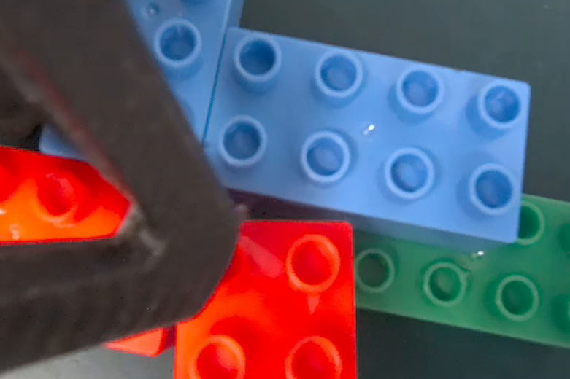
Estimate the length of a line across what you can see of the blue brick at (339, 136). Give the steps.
True size ≈ 6.6 cm
Endpoints: (210, 112), (522, 172)
Size in pixels = √((522 − 210)² + (172 − 112)²) = 318 px
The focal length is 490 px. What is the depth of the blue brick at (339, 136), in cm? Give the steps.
Distance = focal length × true size ÷ size in pixels = 490 × 6.6 ÷ 318 = 10.2 cm
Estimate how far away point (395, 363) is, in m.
0.136
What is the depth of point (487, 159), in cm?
10.3
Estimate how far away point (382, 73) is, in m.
0.108
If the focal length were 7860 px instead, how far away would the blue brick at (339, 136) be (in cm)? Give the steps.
Distance = focal length × true size ÷ size in pixels = 7860 × 6.6 ÷ 318 = 163.1 cm
